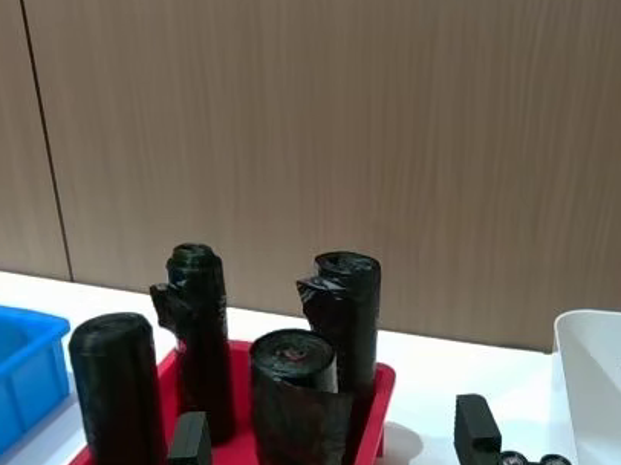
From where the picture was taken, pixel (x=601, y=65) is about 49.4 cm away.
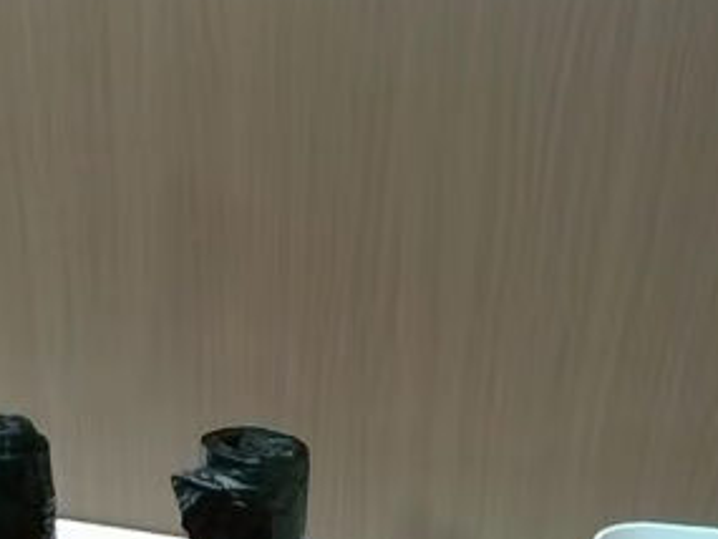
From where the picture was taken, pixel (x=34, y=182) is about 60.9 cm away.
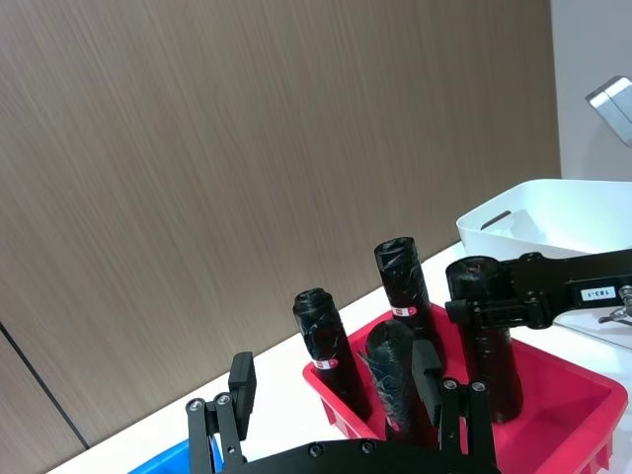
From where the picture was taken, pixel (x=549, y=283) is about 29.9 cm away.
